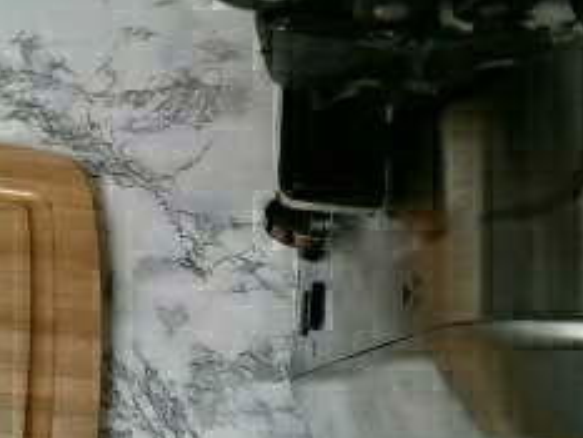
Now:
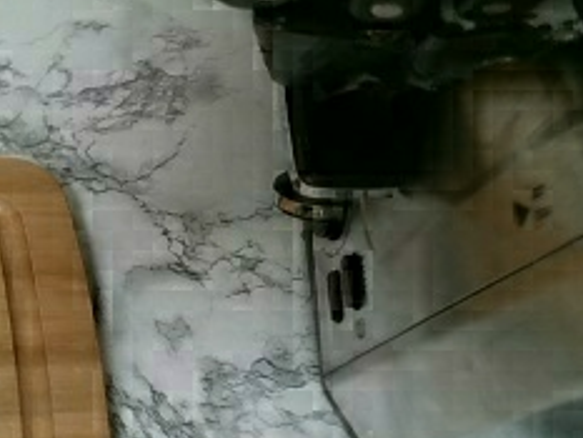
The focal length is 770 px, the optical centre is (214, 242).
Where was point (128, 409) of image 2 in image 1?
[123, 379]
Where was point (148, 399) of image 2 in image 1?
[142, 373]
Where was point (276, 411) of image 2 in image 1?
[252, 400]
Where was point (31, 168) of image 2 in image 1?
[66, 163]
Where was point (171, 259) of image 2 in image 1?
[181, 253]
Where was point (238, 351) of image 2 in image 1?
[228, 343]
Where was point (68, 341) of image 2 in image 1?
[77, 318]
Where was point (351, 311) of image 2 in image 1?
[311, 330]
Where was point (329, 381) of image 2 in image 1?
[292, 384]
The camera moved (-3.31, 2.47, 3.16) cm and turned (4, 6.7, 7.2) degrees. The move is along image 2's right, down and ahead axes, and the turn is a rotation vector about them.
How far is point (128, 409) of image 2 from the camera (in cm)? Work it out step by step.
Match in image 1: (123, 379)
Lens distortion: small
Without the rotation = (123, 379) rotated by (-4, -6.7, -7.2) degrees = (50, 455)
Parallax in x = 50 - 128 = -78 px
Pixels from centre = 50 - 214 = -164 px
Depth = (focal length * move right - pixels from centre * move ahead) / parallax = (770 * (-3.31) - (-164) * 3.16) / (-78) = (-2548.7 - (-518.24)) / (-78) = -2030.46 / (-78) = 26.0 cm
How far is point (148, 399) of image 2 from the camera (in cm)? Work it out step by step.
Match in image 1: (142, 373)
Lens distortion: small
Without the rotation = (142, 373) rotated by (-4, -6.7, -7.2) degrees = (69, 446)
Parallax in x = 69 - 148 = -79 px
Pixels from centre = 69 - 214 = -145 px
Depth = (focal length * move right - pixels from centre * move ahead) / parallax = (770 * (-3.31) - (-145) * 3.16) / (-79) = (-2548.7 - (-458.2)) / (-79) = -2090.5 / (-79) = 26.5 cm
